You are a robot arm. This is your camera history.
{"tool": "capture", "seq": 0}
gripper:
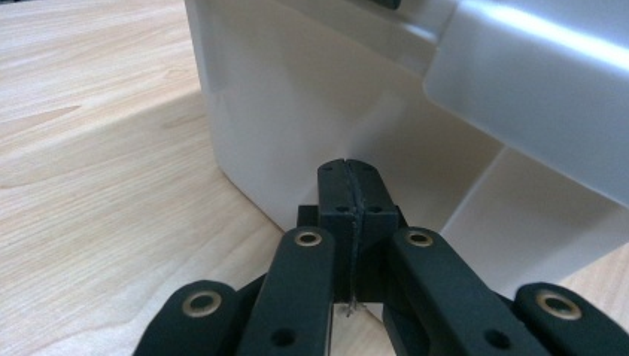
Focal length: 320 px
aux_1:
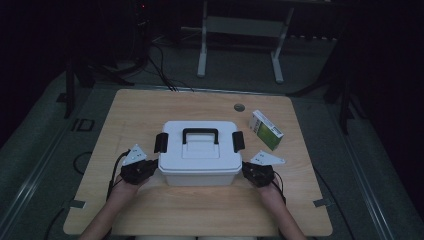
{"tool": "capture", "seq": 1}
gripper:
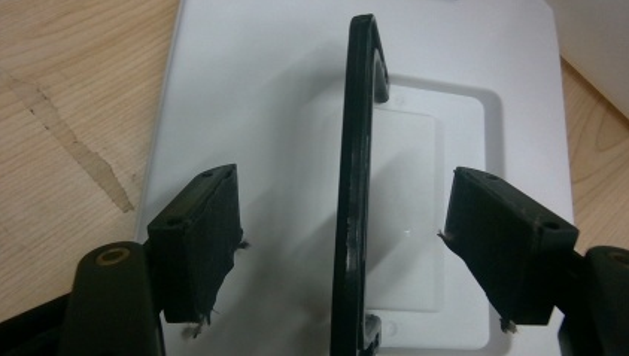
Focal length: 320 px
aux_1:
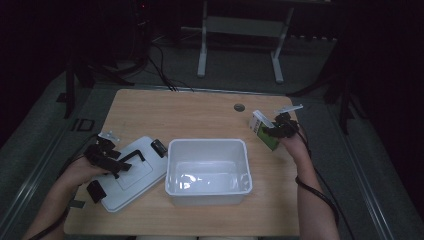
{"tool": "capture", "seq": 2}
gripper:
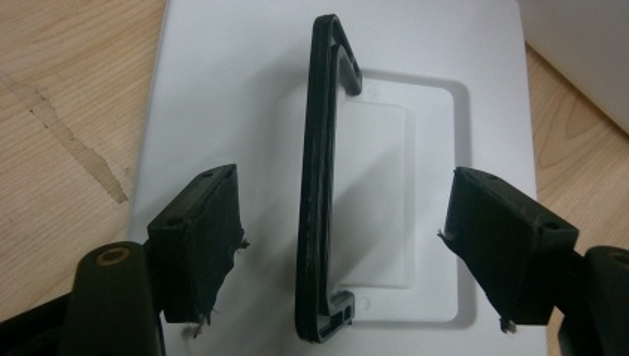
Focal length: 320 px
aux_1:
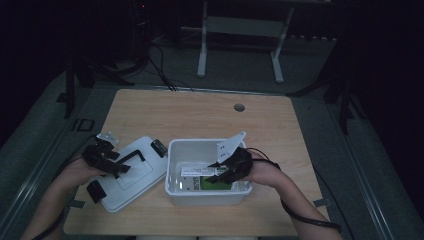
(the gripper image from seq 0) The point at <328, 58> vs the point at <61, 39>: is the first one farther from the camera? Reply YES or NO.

NO

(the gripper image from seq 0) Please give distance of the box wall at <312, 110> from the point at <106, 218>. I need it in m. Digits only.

0.135

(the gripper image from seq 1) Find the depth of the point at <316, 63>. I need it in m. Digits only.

0.139

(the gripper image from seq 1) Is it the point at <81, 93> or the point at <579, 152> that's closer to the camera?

point at <81, 93>

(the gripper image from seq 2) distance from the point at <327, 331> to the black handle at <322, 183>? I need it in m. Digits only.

0.040

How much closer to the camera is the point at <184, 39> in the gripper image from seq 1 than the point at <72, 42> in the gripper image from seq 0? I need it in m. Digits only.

0.150

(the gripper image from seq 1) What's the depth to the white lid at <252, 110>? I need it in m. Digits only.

0.131

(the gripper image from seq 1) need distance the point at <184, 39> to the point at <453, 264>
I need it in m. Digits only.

0.144

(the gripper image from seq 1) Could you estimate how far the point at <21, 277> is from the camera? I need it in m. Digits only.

0.130

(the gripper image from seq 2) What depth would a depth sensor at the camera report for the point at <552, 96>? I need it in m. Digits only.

0.192

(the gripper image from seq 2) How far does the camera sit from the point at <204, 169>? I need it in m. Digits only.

0.127

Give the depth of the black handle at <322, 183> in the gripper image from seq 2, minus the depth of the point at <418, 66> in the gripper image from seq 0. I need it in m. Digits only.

0.023

